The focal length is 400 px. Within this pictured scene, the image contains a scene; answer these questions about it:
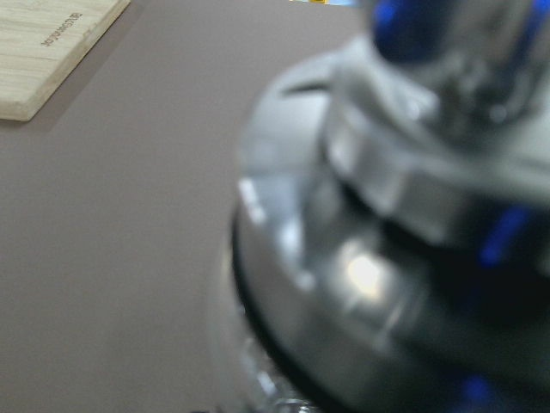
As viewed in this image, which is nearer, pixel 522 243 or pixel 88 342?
pixel 88 342

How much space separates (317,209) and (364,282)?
0.196 feet

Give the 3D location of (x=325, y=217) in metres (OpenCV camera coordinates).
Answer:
(0.031, 0.008, 0.250)

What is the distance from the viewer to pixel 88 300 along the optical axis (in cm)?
20.3

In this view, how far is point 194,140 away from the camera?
0.969 feet

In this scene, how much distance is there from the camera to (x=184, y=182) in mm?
265

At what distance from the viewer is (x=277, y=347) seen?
0.197 meters

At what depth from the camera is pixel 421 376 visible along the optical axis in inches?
7.22

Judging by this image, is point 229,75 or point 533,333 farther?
point 229,75

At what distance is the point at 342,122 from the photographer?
0.307m

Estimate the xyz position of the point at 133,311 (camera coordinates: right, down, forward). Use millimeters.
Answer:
(-72, 54, 201)

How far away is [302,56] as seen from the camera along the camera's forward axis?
39.4cm

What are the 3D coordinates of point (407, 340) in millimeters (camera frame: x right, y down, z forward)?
(64, 65, 193)

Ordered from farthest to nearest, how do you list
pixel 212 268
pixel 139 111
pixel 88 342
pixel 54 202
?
pixel 139 111
pixel 54 202
pixel 212 268
pixel 88 342

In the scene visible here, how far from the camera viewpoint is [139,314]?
0.200 m

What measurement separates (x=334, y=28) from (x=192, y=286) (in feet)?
1.153

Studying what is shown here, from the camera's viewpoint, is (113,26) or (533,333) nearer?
(533,333)

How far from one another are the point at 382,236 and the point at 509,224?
0.082 metres

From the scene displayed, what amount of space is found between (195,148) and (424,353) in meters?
0.198

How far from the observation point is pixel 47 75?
12.28 inches

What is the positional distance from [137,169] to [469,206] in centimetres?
22.1

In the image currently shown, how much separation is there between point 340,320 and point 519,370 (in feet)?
0.277

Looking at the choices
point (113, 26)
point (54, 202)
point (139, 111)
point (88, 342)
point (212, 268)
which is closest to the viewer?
point (88, 342)
